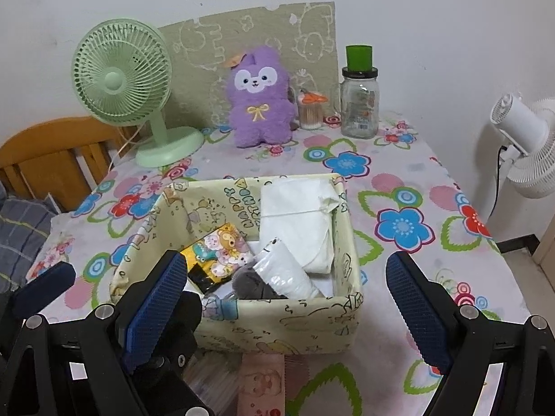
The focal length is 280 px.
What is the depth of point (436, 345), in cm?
6.3
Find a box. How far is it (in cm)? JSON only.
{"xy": [189, 210], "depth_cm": 32.0}
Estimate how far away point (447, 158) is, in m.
0.75
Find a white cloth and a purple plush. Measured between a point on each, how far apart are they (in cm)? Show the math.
White cloth: pixel (296, 206), depth: about 25.7 cm
Purple plush: pixel (256, 89), depth: about 55.3 cm
Difference in the image plane: about 22.4 cm
Depth difference = 55.3 - 25.7 = 29.6 cm
Distance = sqrt(difference in the image plane^2 + depth difference^2) = sqrt(22.4^2 + 29.6^2) = 37.1 cm
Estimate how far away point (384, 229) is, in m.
0.35
